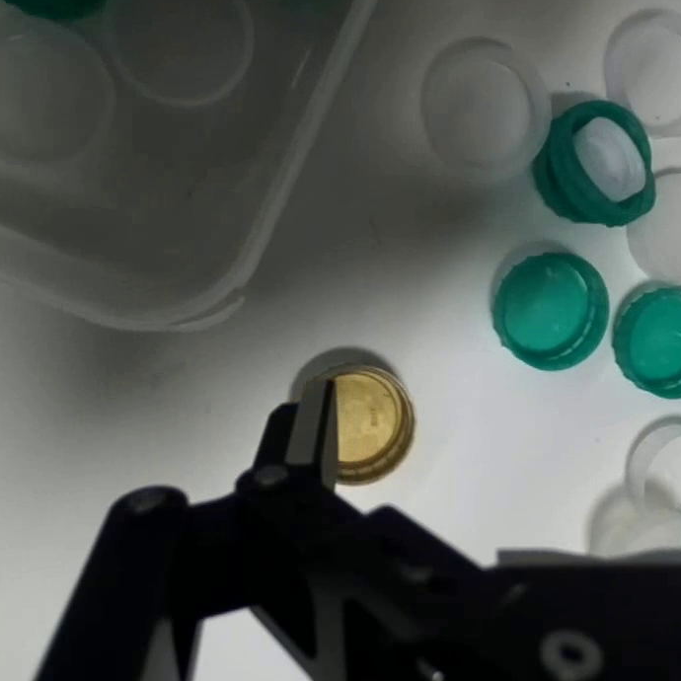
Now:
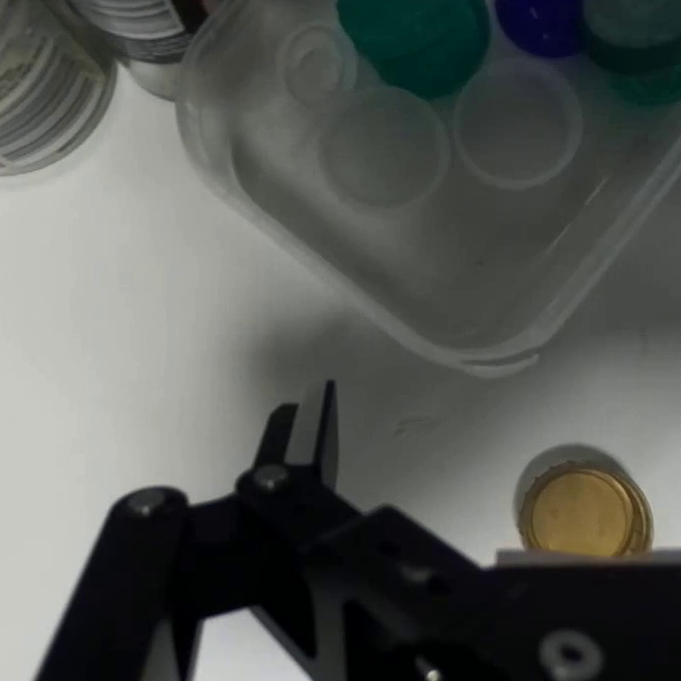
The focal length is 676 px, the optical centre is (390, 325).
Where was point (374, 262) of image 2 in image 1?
[69, 219]
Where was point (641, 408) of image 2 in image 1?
[386, 299]
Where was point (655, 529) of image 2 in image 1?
[423, 405]
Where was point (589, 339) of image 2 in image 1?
[321, 245]
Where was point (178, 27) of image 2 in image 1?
out of view
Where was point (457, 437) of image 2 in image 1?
[213, 375]
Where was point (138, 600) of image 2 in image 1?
on the gripper
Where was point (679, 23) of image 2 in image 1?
out of view
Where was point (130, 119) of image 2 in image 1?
out of view
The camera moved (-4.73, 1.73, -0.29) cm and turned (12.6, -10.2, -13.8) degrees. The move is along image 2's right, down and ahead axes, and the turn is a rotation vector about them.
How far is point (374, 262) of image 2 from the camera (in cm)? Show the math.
In image 1: (69, 219)
Lens distortion: small
Corrected for the turn = (69, 219) rotated by (-12.6, 10.2, 13.8) degrees = (224, 316)
Shift in x = 224 - 374 = -150 px
Pixels from centre = 224 - 390 = -166 px
Depth = (focal length · move right - pixels from centre · move ahead) / shift = (676 · (-4.73) - (-166) · (-0.29)) / (-150) = (-3197.48 - 48.14) / (-150) = -3245.62 / (-150) = 21.6 cm
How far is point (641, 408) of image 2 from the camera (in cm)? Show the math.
In image 1: (386, 299)
Lens distortion: small
Corrected for the turn = (386, 299) rotated by (-12.6, 10.2, 13.8) degrees = (496, 463)
Shift in x = 496 - 641 = -145 px
Pixels from centre = 496 - 390 = 106 px
Depth = (focal length · move right - pixels from centre · move ahead) / shift = (676 · (-4.73) - 106 · (-0.29)) / (-145) = (-3197.48 - (-30.74)) / (-145) = -3166.74 / (-145) = 21.8 cm
